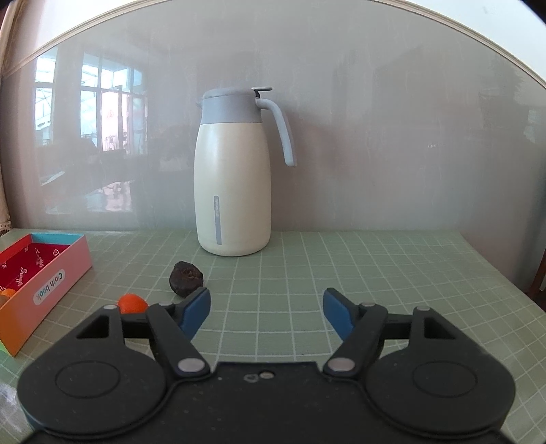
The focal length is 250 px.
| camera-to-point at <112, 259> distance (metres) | 0.389 |
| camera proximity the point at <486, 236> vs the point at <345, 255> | point at <345, 255> |
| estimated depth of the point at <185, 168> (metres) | 0.494 |
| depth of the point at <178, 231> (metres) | 0.511 |
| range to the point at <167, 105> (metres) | 0.447 |
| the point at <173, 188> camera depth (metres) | 0.509 |
